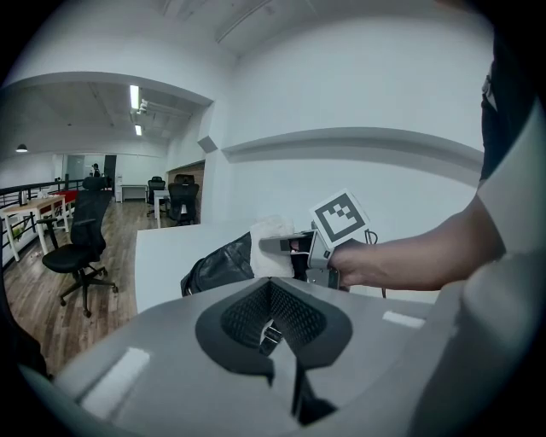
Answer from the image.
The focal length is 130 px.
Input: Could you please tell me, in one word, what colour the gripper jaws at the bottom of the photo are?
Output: Black
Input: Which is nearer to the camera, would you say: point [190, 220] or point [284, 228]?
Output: point [284, 228]
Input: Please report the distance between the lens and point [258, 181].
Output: 128.4 centimetres
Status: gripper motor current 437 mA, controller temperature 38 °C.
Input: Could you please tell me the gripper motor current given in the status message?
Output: It is 437 mA.
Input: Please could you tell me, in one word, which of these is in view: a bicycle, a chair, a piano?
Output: Chair
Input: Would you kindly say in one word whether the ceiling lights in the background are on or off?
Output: On
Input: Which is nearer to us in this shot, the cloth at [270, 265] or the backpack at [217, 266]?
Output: the cloth
